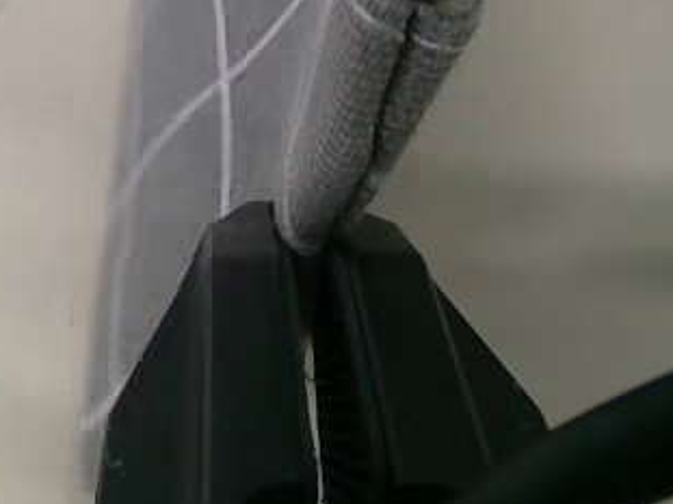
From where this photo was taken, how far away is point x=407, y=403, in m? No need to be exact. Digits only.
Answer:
0.07
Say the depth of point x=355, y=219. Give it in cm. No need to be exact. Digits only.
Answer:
8
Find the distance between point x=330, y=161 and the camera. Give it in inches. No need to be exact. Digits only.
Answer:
3
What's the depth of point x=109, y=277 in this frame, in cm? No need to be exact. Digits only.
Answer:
17
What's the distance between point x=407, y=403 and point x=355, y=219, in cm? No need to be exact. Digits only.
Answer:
2
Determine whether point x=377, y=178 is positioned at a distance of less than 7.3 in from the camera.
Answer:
Yes
